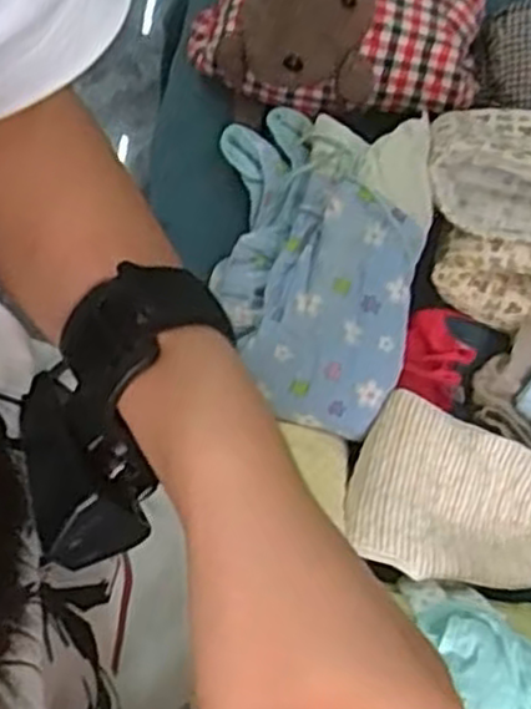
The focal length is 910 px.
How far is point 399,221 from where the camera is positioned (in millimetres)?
788

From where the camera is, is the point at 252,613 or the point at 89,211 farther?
the point at 89,211

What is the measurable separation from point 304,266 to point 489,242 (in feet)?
0.60

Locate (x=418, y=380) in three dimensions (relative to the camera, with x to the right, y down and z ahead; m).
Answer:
(0.135, 0.024, 0.812)

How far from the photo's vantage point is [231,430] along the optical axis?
250mm

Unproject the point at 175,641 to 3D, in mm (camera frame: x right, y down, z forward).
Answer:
(-42, 133, 414)

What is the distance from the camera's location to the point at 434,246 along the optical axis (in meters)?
0.85

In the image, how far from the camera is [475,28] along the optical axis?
0.92 m

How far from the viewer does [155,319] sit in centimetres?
26.4

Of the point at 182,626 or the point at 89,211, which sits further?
the point at 182,626

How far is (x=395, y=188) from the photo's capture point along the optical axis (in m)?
0.79

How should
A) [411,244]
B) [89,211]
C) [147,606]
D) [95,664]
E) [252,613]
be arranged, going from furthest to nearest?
[411,244], [147,606], [95,664], [89,211], [252,613]

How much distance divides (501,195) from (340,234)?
179mm

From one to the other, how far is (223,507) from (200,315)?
6.5 centimetres

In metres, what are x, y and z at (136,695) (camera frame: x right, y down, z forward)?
(-0.053, 0.141, 0.369)

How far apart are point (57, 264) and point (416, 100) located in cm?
67.9

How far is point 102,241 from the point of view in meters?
0.30

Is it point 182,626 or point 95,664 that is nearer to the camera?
point 95,664

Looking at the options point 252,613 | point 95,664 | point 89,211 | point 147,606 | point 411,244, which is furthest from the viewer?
point 411,244

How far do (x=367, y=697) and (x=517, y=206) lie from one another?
0.68m

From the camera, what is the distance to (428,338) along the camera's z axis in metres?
0.83

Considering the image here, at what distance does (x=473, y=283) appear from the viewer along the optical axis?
2.779 feet

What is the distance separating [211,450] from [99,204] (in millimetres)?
109
